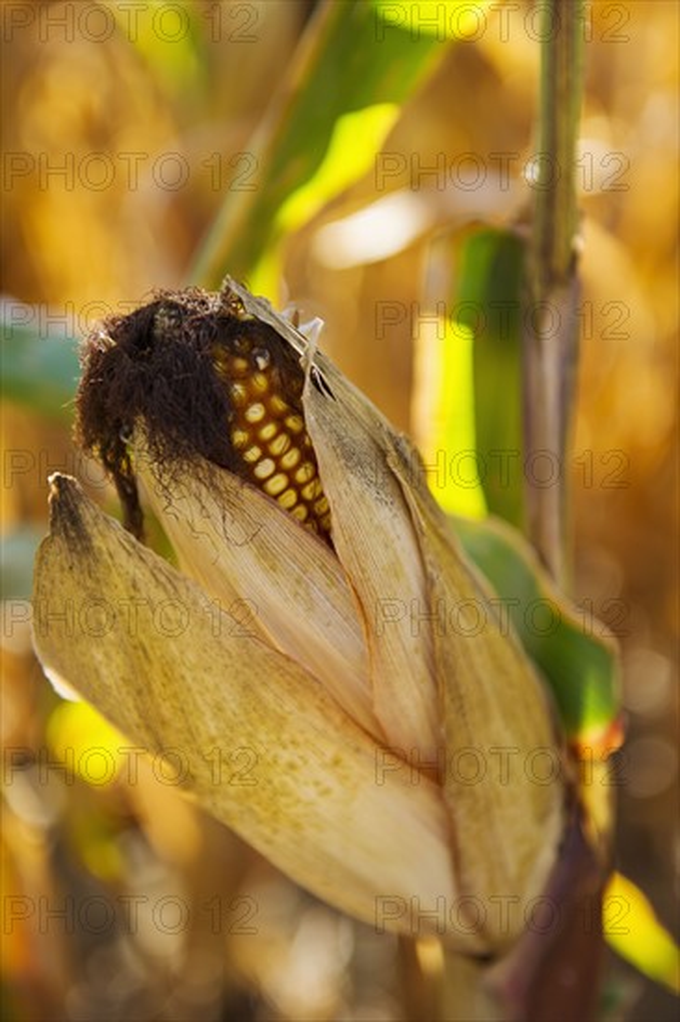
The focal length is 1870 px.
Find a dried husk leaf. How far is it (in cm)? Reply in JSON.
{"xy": [456, 655], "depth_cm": 51.7}
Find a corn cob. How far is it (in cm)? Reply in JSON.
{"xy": [270, 426], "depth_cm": 48.6}
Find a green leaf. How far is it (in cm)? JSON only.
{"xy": [495, 365], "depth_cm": 60.3}
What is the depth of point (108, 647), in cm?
49.3
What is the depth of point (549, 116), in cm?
51.9
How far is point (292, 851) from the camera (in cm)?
53.3
